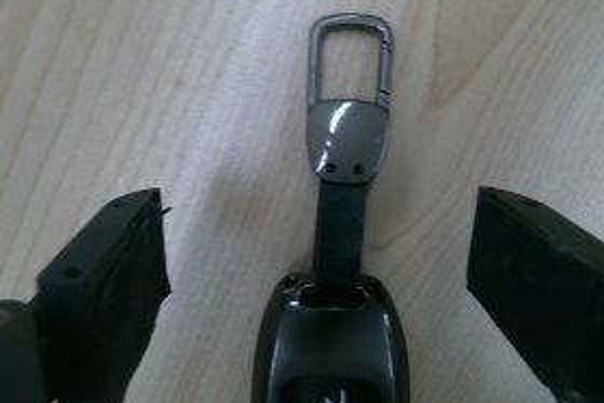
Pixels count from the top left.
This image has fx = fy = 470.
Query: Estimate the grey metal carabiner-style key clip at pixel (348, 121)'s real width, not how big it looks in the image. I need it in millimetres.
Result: about 21 millimetres
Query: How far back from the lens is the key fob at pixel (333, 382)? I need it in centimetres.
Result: about 11.5 centimetres
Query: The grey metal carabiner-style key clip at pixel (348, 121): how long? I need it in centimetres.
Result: about 4.3 centimetres
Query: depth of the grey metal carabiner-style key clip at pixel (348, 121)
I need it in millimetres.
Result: about 116 millimetres
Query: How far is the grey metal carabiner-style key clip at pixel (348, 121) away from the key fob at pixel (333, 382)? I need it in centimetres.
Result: about 6.4 centimetres
